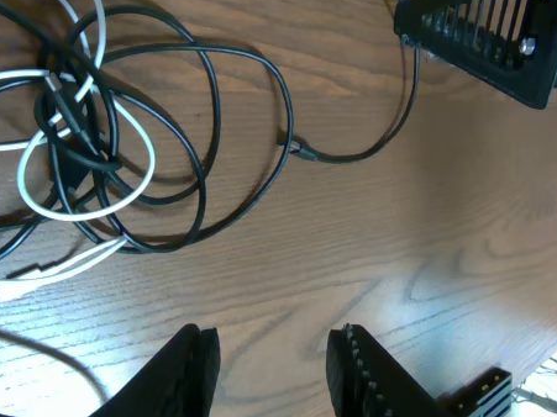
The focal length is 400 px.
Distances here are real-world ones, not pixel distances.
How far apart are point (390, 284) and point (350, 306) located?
61 millimetres

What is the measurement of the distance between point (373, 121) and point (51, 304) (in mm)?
301

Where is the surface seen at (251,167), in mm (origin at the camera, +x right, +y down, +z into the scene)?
(-21, -31, 305)

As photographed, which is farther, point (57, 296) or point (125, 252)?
point (125, 252)

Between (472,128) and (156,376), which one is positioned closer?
(156,376)

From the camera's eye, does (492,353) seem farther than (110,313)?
Yes

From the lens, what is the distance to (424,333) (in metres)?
0.469

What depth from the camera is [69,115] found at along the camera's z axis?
19.1 centimetres

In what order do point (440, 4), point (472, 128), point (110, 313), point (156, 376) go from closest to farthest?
point (156, 376)
point (440, 4)
point (110, 313)
point (472, 128)

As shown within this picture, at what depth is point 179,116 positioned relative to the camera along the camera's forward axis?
267 millimetres

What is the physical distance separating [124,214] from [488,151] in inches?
18.01

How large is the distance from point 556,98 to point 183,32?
0.623m

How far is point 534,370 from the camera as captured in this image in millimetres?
679

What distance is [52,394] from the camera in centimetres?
23.8

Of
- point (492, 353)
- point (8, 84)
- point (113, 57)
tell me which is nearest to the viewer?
point (8, 84)

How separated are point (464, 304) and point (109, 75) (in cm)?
48.7

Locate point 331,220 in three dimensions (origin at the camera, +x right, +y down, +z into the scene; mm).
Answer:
(48, 10, 361)

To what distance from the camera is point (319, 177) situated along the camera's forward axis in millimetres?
347

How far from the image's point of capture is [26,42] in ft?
0.694

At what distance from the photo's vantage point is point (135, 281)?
0.856 feet

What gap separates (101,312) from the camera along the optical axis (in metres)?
0.250

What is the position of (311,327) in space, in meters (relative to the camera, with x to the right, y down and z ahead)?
(0.030, 0.106, 0.360)

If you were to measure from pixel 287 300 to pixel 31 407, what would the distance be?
19.0cm
